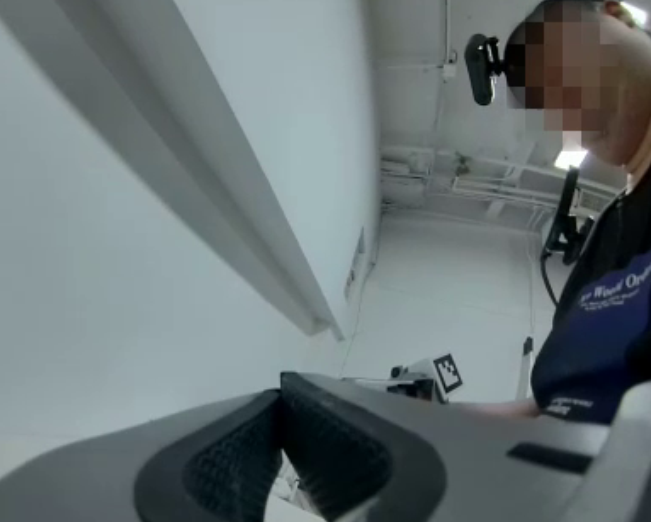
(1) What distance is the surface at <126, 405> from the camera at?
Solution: About 476 mm.
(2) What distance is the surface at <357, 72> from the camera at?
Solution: About 1184 mm.
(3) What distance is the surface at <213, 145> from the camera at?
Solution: About 516 mm.
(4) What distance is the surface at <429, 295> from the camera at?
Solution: About 2657 mm.
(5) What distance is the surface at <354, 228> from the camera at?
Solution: About 1748 mm.
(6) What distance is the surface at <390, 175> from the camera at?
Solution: About 2614 mm.
